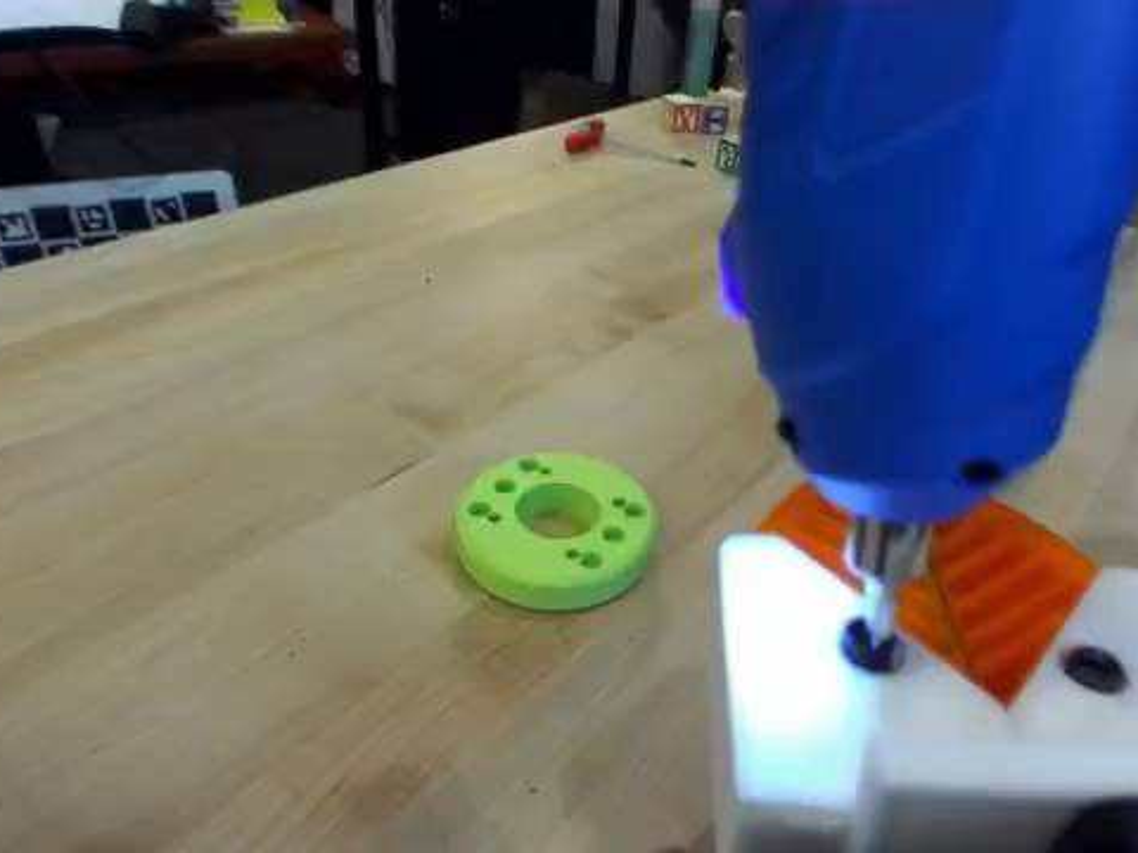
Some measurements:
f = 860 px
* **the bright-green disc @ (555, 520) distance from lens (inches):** 15.9
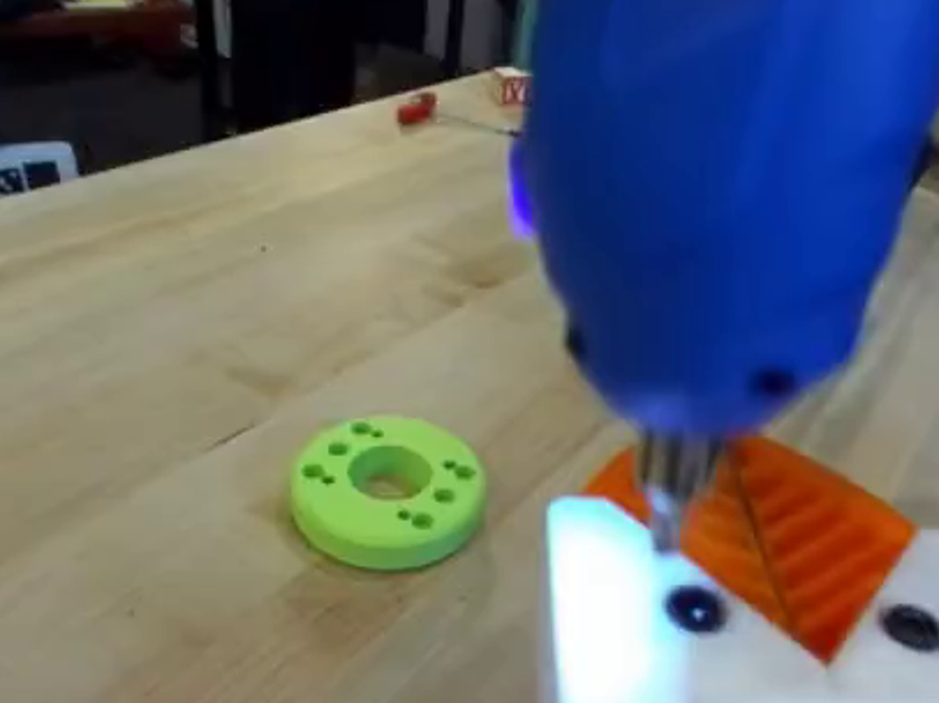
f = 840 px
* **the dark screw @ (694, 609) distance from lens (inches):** 4.6
